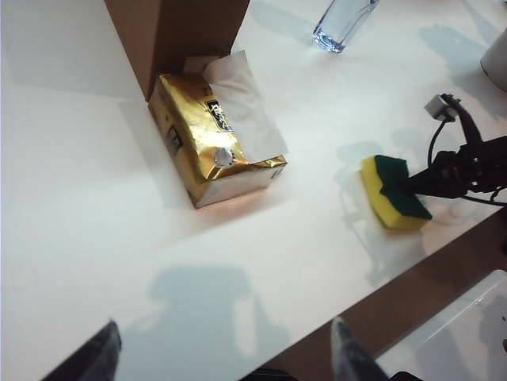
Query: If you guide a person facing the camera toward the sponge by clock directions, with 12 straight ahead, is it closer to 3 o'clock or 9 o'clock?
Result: 9 o'clock.
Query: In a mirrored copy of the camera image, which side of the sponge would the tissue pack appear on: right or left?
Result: Right.
